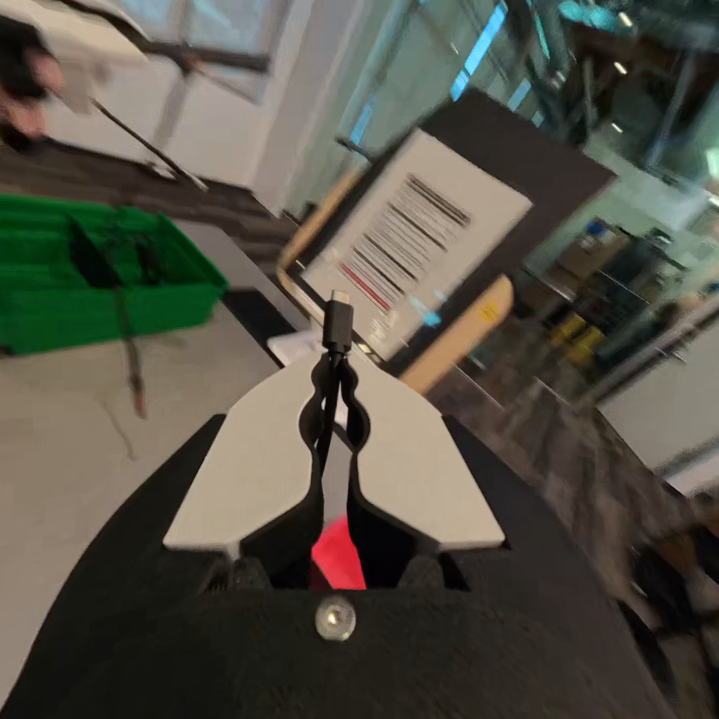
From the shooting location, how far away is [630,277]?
16.231 feet

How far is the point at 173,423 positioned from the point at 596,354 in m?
5.87

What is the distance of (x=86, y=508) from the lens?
1.056 ft

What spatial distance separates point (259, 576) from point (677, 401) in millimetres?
4690

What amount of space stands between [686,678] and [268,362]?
8.059ft

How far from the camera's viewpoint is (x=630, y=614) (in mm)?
1632

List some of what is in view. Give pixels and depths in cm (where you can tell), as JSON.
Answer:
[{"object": "green bin", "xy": [17, 295], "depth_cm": 34.0}, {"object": "black USB-C cable", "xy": [327, 415]}]

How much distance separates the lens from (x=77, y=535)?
30.2 centimetres

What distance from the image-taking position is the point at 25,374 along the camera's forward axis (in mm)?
385

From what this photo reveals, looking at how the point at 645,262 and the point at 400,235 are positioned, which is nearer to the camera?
the point at 400,235

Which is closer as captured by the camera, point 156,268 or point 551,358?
point 156,268

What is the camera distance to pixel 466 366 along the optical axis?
10.157 ft

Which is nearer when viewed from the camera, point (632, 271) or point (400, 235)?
point (400, 235)

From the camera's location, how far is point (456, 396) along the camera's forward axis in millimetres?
2570

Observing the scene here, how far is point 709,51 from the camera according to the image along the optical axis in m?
3.43

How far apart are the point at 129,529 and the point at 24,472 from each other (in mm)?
392

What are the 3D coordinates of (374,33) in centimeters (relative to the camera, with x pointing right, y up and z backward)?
(10.7, 266.8, -301.2)

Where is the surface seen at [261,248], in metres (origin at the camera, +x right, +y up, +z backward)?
(-0.794, 0.870, -2.763)
